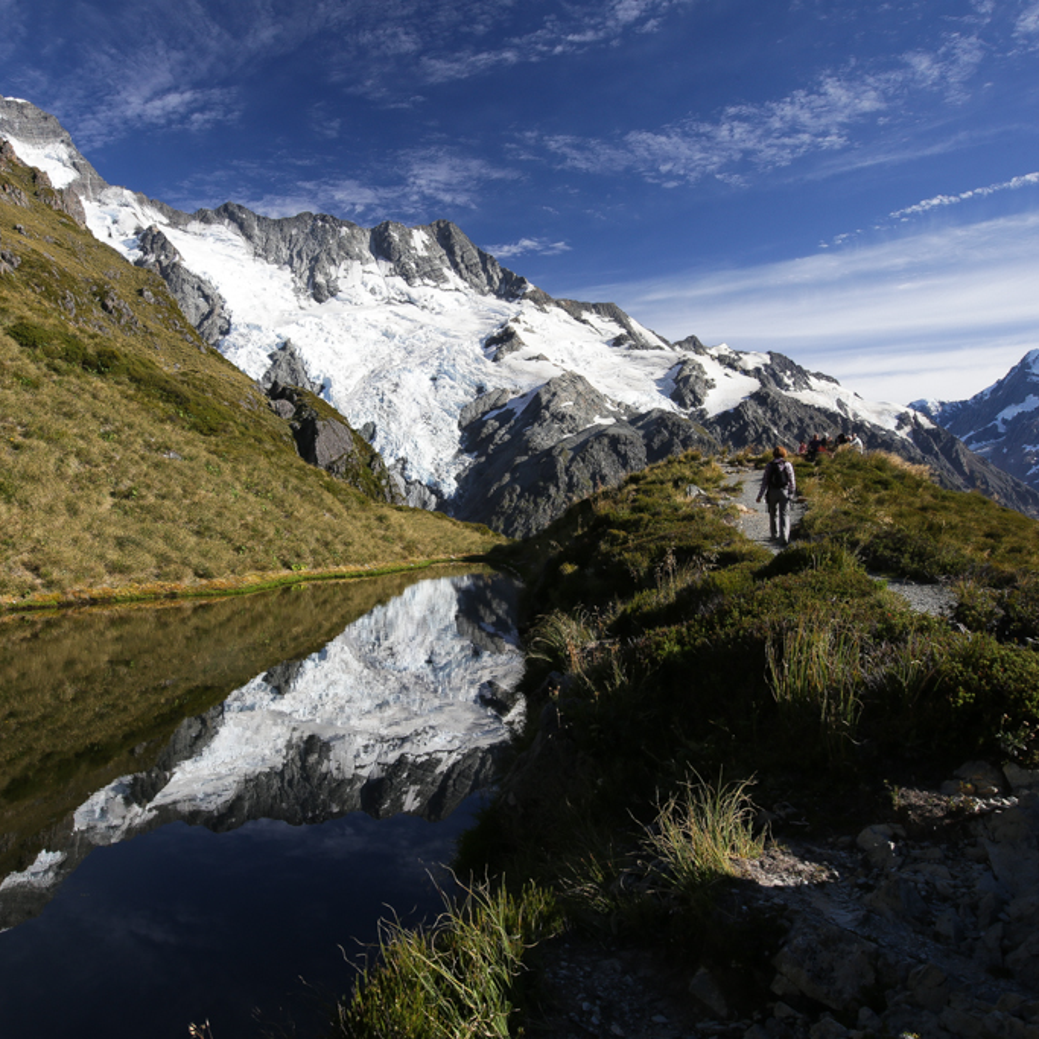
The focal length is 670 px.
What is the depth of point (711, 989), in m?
4.488
